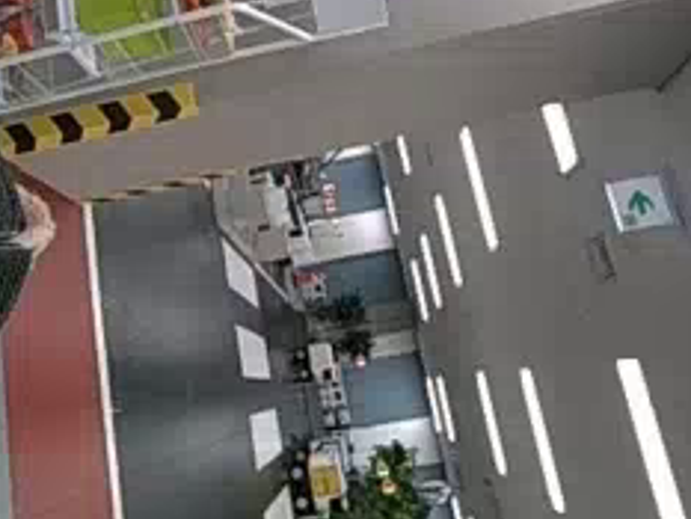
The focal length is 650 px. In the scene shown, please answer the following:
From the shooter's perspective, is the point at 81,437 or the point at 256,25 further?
the point at 81,437

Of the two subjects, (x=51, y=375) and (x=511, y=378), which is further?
(x=511, y=378)

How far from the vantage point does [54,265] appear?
106.42 inches

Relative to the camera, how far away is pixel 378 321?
1295.8 cm

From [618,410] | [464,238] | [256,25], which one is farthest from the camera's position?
[464,238]

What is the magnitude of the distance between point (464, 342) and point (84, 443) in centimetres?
711.8

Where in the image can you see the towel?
(40,220)

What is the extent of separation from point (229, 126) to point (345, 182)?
988.7 cm

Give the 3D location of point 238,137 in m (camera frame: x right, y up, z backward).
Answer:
(-0.448, 0.505, -2.626)

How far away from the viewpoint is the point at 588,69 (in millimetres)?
2701

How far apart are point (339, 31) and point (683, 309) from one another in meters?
2.338

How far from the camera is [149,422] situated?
3572mm

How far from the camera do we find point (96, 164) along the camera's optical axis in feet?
8.492

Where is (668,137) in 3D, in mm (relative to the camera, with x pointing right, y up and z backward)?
(1395, 539, -3051)

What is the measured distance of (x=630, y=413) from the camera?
13.853ft

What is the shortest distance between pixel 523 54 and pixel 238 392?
460.1 cm

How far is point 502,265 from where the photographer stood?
650.6cm

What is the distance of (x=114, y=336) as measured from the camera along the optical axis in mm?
3278
